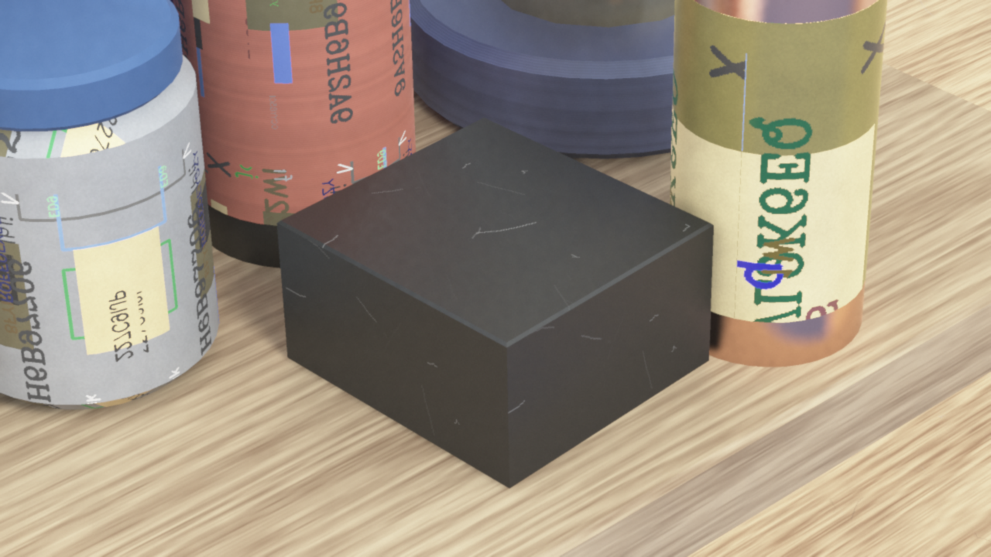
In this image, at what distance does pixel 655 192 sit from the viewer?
75.0cm

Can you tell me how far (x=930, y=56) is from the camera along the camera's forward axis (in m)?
2.284

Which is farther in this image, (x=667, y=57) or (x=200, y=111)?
(x=667, y=57)

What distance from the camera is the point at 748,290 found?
0.657m

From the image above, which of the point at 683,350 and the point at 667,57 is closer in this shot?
the point at 683,350

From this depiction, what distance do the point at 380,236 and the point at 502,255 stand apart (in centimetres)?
3.4

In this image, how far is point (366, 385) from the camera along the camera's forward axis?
0.653 m

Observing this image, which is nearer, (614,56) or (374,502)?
(374,502)

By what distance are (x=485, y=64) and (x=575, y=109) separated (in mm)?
32

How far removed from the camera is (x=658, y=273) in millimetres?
636

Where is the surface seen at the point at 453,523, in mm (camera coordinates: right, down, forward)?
(-11, 63, 614)

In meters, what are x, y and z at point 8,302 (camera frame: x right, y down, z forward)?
(-0.129, 0.006, 0.635)

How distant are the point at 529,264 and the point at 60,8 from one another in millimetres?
141

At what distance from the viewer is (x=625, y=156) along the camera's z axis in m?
0.767

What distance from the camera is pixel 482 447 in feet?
2.051

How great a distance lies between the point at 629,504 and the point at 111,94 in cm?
16.9

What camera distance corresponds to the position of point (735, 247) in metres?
0.651
